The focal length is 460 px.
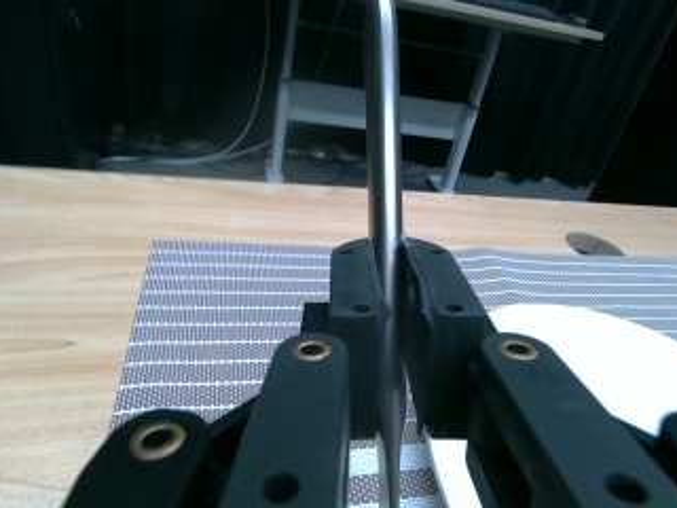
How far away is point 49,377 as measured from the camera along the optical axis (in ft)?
0.63

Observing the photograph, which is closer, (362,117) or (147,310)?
(147,310)

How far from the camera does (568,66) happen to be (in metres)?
2.03

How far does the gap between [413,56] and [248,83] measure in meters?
0.65

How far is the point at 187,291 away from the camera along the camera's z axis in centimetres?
25.2

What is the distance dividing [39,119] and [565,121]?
213.1cm

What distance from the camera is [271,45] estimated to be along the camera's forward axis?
1.71 metres

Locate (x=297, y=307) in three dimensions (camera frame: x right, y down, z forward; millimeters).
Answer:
(-23, 30, 257)

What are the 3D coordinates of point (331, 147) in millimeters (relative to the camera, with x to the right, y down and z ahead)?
(-34, -482, 2077)

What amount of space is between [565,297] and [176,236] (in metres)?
0.26

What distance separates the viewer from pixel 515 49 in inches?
76.36

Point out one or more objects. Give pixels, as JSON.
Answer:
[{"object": "thin metal utensil", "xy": [383, 149]}]

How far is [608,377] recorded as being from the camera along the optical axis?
9.61 inches

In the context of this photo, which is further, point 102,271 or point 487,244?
point 487,244

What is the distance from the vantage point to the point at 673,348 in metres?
0.26

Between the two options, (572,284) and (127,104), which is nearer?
(572,284)

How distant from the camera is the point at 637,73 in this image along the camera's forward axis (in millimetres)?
2106

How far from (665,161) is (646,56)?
45.82 inches
